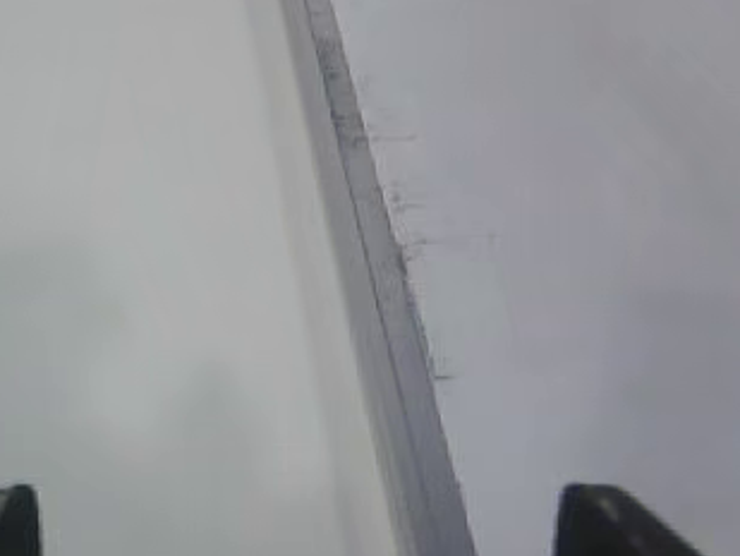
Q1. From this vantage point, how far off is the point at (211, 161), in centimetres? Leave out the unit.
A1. 42.5

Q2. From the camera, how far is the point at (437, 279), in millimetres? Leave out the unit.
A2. 387

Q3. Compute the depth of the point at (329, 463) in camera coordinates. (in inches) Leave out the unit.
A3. 13.9

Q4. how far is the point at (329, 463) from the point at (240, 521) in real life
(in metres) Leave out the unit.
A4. 0.032

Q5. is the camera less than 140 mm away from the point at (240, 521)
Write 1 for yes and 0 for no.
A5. 0

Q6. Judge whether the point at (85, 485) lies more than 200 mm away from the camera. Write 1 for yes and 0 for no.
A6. 1

